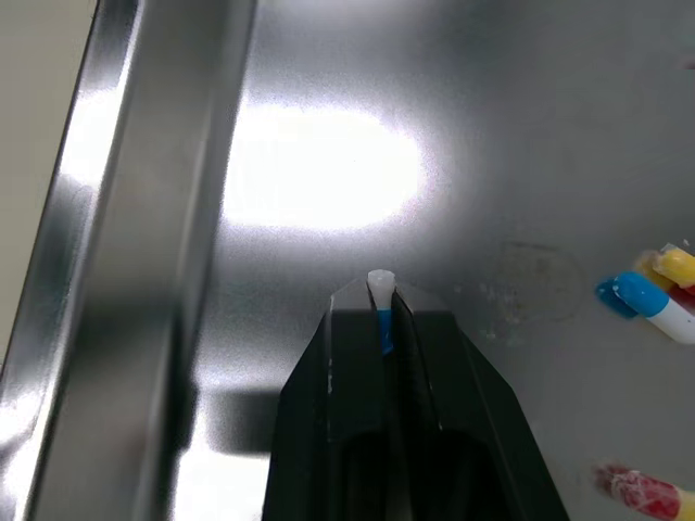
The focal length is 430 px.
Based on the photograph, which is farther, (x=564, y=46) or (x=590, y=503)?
(x=564, y=46)

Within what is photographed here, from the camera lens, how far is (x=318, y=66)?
11.9 centimetres

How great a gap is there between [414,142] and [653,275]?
0.072 meters

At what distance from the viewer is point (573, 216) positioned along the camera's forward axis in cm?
11.3

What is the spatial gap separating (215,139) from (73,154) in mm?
35

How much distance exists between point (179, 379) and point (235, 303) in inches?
0.86

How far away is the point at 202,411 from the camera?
0.326 ft

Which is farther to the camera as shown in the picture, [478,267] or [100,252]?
[478,267]

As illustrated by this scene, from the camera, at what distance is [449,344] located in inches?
2.88

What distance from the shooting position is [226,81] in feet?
0.382

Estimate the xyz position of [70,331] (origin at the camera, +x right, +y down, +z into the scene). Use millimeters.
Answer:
(-54, 13, 82)

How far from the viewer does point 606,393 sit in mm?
104

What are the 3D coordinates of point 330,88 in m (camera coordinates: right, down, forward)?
(-0.005, -0.049, 0.118)

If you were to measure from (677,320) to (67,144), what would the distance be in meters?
0.149

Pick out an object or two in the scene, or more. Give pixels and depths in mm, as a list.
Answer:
- blue-white capsule (380, 289): 100 mm

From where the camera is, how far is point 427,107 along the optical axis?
0.118 metres

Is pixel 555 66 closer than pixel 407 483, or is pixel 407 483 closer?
pixel 407 483

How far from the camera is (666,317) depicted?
10.6cm
